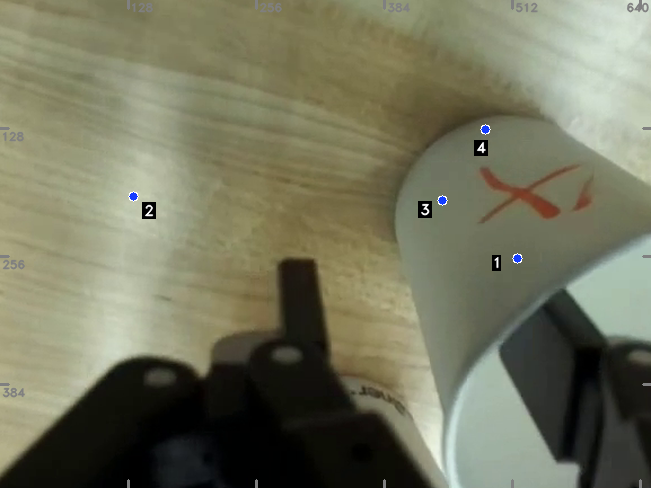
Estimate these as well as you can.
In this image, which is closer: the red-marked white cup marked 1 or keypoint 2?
Going with the red-marked white cup marked 1.

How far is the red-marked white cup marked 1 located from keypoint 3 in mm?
It's about 44 mm.

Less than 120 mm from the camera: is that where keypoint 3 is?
No.

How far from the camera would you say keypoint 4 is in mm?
That's 217 mm.

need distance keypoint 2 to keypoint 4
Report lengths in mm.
95 mm or so.

